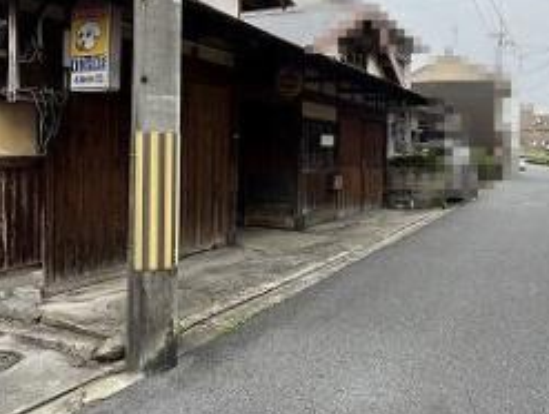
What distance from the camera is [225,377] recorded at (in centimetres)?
486

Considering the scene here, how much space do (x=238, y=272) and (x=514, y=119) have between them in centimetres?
4436

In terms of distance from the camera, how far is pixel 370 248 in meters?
11.1

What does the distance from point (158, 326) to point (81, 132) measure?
3076 mm

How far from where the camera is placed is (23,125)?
6.57m

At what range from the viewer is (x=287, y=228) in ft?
42.4

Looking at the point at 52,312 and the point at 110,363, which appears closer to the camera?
the point at 110,363

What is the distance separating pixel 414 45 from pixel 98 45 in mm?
22604

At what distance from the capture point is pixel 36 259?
22.6ft

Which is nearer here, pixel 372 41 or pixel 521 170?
pixel 372 41

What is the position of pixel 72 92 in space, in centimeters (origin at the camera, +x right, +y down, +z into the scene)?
(-221, -132, 687)

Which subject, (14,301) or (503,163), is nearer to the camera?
(14,301)

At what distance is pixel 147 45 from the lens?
15.8 feet

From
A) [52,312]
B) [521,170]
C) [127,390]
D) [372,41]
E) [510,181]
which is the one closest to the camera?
[127,390]

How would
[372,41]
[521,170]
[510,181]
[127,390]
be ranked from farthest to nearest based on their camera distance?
[521,170]
[510,181]
[372,41]
[127,390]

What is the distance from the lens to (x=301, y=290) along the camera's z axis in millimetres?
7716

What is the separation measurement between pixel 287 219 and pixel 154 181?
799cm

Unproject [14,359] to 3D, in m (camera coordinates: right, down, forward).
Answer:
(-2.14, 1.25, 5.44)

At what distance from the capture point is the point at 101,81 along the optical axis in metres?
6.05

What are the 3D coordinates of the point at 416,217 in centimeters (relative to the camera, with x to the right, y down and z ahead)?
(415, 23, 1664)

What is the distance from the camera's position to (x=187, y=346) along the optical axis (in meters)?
5.66

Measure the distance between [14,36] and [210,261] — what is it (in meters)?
4.32

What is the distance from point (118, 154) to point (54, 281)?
5.56 feet
